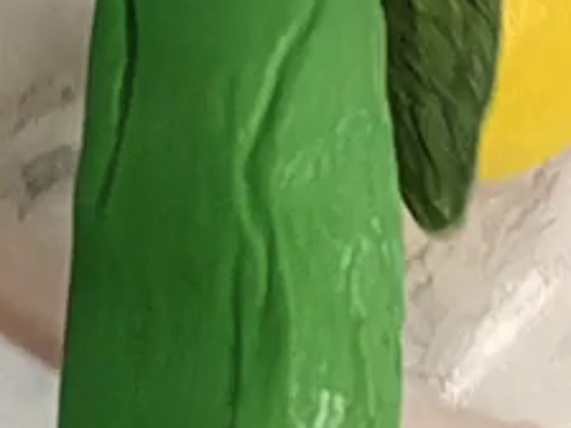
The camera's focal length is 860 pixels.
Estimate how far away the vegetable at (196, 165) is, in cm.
6.8
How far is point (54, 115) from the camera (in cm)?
18.6
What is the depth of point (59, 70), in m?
0.187
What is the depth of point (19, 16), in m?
0.185
